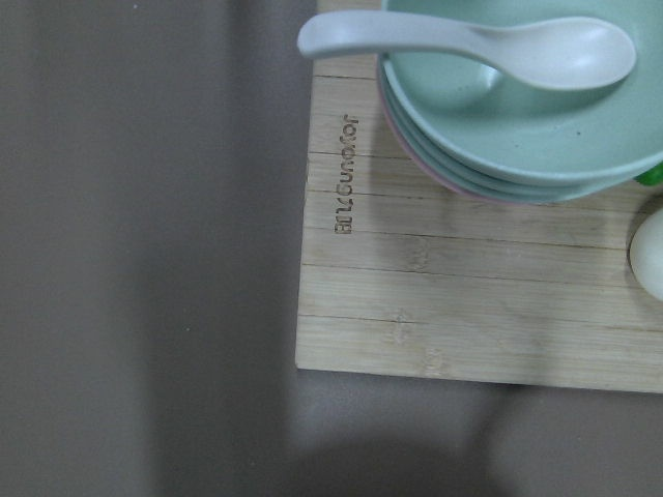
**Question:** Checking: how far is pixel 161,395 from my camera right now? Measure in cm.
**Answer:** 30.7

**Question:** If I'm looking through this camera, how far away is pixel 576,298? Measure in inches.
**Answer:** 11.3

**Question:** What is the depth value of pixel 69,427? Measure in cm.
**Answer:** 30.9

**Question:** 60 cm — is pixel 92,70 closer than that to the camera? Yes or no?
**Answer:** yes

